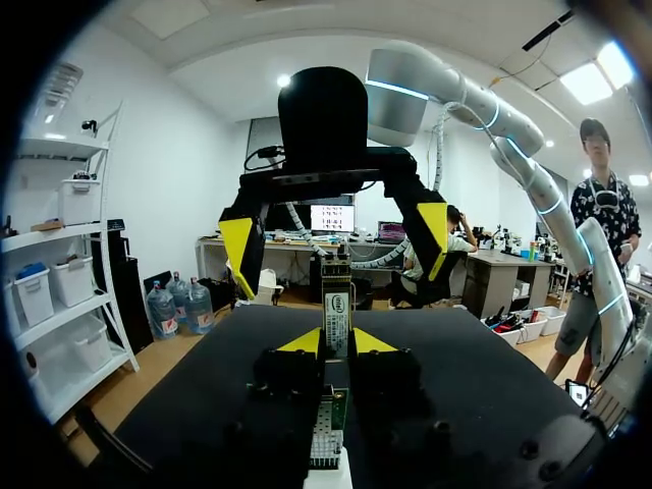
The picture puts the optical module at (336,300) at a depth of 10.9cm.
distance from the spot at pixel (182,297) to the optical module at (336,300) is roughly 199.7cm
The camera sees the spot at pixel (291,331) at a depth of 44.9cm.
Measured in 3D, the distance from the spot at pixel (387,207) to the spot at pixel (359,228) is 49.7cm.
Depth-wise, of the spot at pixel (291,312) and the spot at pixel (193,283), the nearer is the spot at pixel (291,312).
